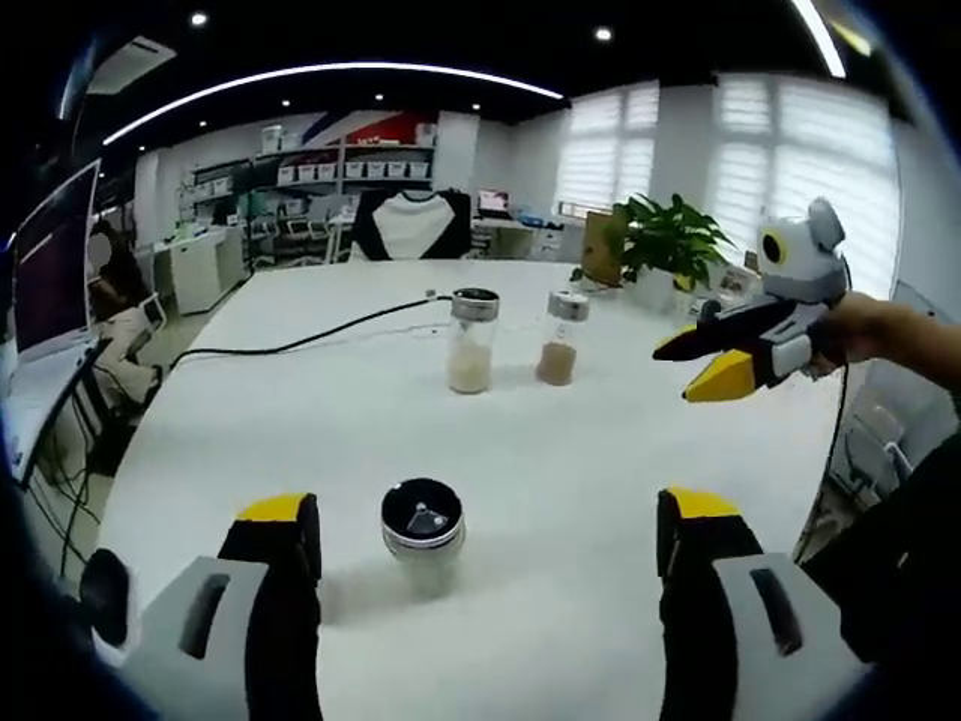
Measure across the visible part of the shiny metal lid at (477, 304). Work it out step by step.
Actual size ~ 5.1 cm
Edge pixels: (453, 303), (498, 306)
Size in pixels = sqrt((498 - 453)**2 + (306 - 303)**2) = 45 px
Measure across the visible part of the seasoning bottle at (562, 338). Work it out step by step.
Actual size ~ 12.9 cm
Edge pixels: (554, 385), (570, 293)
Size in pixels = sqrt((570 - 554)**2 + (385 - 293)**2) = 93 px
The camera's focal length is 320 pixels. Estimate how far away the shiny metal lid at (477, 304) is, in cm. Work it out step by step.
Distance = focal length * actual size / size in pixels = 320 * 5.1 / 45 = 36.3 cm
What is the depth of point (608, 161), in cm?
287.3
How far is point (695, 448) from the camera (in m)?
0.337
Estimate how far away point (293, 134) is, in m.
3.285
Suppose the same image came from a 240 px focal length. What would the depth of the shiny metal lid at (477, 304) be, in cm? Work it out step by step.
Distance = focal length * actual size / size in pixels = 240 * 5.1 / 45 = 27.2 cm
